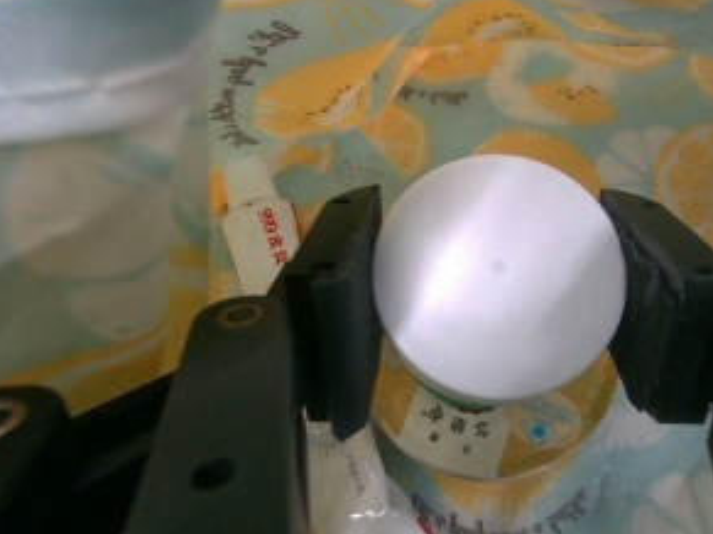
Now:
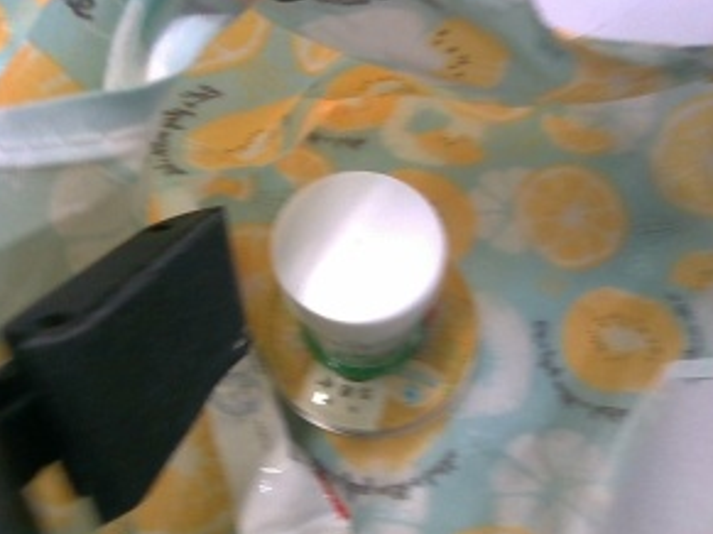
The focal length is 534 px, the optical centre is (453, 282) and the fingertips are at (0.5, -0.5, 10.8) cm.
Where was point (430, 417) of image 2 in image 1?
[559, 455]
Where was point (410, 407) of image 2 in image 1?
[538, 449]
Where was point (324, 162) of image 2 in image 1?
[419, 123]
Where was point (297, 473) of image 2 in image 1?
[397, 523]
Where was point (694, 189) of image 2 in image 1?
out of view
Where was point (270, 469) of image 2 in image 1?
[364, 515]
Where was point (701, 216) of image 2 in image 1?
out of view
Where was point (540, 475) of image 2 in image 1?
[692, 530]
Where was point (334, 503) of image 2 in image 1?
out of view
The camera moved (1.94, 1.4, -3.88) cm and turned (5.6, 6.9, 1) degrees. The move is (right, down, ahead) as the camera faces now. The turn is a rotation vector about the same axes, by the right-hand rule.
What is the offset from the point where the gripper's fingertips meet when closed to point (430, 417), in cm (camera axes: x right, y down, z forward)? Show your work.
Match in image 1: (559, 455)
Lens distortion: small
With the camera's turn undone = (559, 455) rotated by (-5.6, -6.9, -1) degrees = (500, 510)
Disparity in y = 510 - 417 = 93 px
Pixels from centre = 510 - 282 = 228 px
Depth = (focal length × move down - pixels from centre × move ahead) / disparity = (534 × 1.4 - 228 × (-3.88)) / 93 = (747.6 - (-884.64)) / 93 = 1632.24 / 93 = 17.6 cm
Right of the camera = (x - centre x) × depth / focal length = (430 - 453) × 17.6 / 534 = -0.8 cm
Down from the camera = (y - centre y) × depth / focal length = (417 - 282) × 17.6 / 534 = 4.4 cm
From the fingertips = (right, down, depth) - fingertips = (-0.8, 4.4, 17.6) - (0.5, -0.5, 10.8) = (-1.3, 4.9, 6.8) cm
Is that point where the fingertips would close? no
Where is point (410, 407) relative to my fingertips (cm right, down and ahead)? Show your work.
Match in image 1: (538, 449)
Lens distortion: small
With the camera's turn undone = (538, 449) rotated by (-5.6, -6.9, -1) degrees = (478, 505)
Disparity in y = 505 - 407 = 98 px
Pixels from centre = 505 - 282 = 223 px
Depth = (focal length × move down - pixels from centre × move ahead) / disparity = (534 × 1.4 - 223 × (-3.88)) / 98 = (747.6 - (-865.24)) / 98 = 1612.84 / 98 = 16.5 cm
Right of the camera = (x - centre x) × depth / focal length = (410 - 453) × 16.5 / 534 = -1.3 cm
Down from the camera = (y - centre y) × depth / focal length = (407 - 282) × 16.5 / 534 = 3.9 cm
From the fingertips = (right, down, depth) - fingertips = (-1.3, 3.9, 16.5) - (0.5, -0.5, 10.8) = (-1.8, 4.4, 5.7) cm
Is that point where the fingertips would close? no
